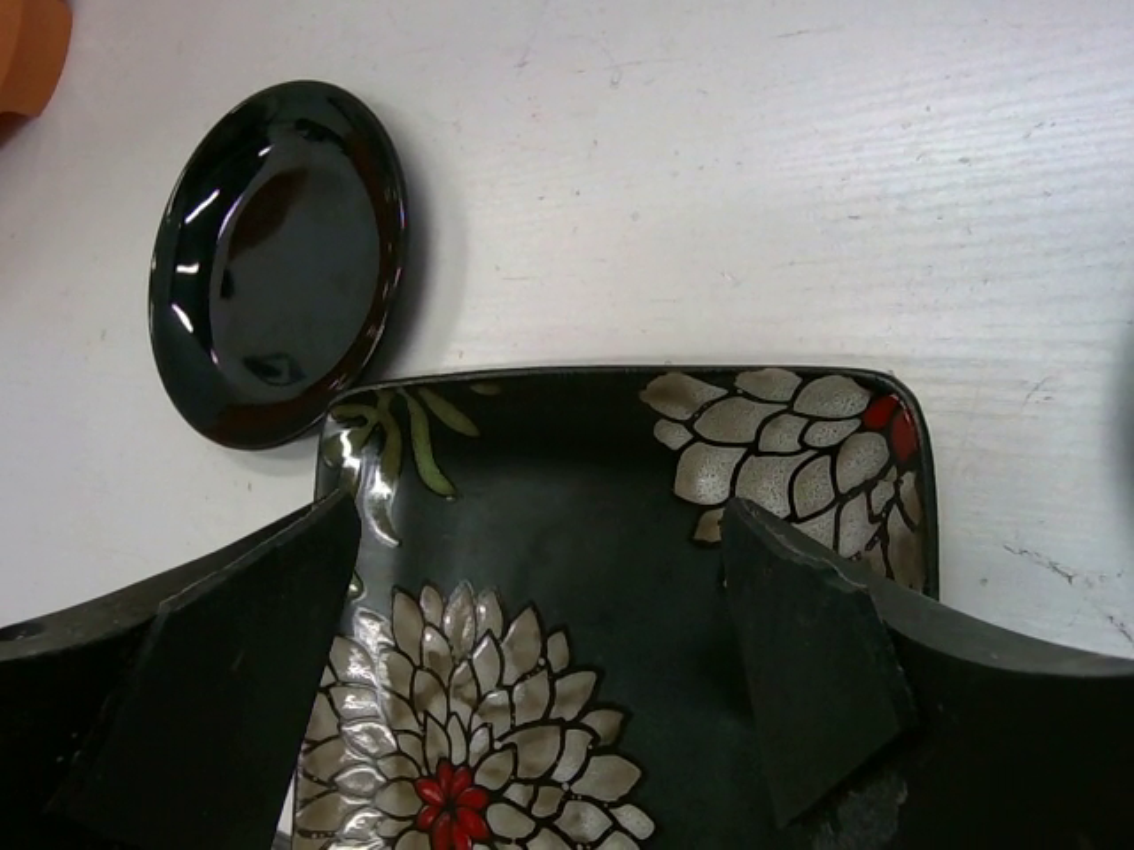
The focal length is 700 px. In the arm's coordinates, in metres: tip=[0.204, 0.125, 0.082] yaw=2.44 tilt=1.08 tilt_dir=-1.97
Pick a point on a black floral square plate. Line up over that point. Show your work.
Black floral square plate: pixel (585, 585)
Going straight down, the gripper lands at: (644, 514)
Offset right in the picture ≈ -0.021 m
Offset up in the picture ≈ -0.022 m
Picture right, in the arm's axes = (cos(yaw), sin(yaw)) = (cos(2.44), sin(2.44)) = (-0.764, 0.645)
Picture up, in the arm's axes = (-sin(yaw), cos(yaw)) = (-0.645, -0.764)
Move = offset right * picture right + offset up * picture up = -0.021 * (-0.764, 0.645) + (-0.022) * (-0.645, -0.764) = (0.030, 0.003) m
Goal = tip + move = (0.204, 0.125) + (0.030, 0.003) = (0.234, 0.128) m
Distance to move = sqrt(0.030^2 + 0.003^2) = 0.030 m
Already lined up (within 0.02 m)? 0.030 >= 0.02, so no
